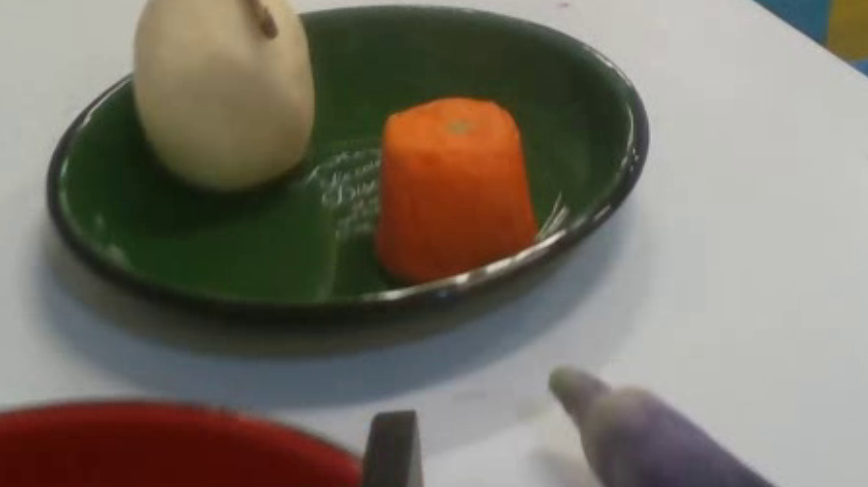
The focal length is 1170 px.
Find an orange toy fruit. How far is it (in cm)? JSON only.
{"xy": [453, 187], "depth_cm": 38.7}
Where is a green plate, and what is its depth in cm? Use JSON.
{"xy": [272, 253], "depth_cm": 43.5}
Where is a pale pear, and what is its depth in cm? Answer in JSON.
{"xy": [220, 49], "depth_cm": 42.5}
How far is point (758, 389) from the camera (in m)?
0.36
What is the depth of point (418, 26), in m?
0.53
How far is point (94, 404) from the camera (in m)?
0.32
